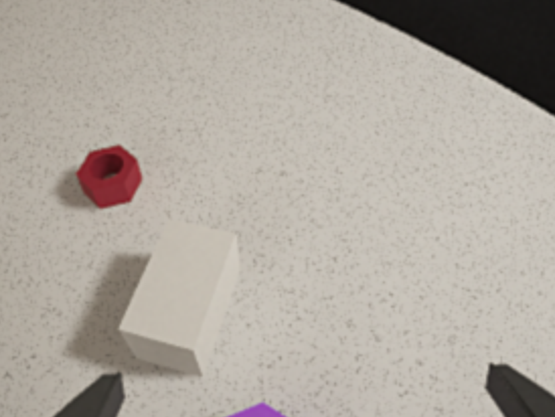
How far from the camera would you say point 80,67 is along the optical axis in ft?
1.21

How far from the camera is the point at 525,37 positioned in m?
0.51

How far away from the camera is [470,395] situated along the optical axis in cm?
20.8

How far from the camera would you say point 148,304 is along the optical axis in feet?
0.68

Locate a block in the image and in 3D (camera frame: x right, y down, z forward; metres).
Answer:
(183,298), at (-0.039, 0.038, 0.208)

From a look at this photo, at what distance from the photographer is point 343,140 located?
1.026ft

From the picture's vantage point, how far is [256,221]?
10.72 inches

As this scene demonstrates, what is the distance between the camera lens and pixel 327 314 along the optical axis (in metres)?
0.24

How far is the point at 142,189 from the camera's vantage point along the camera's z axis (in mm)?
287
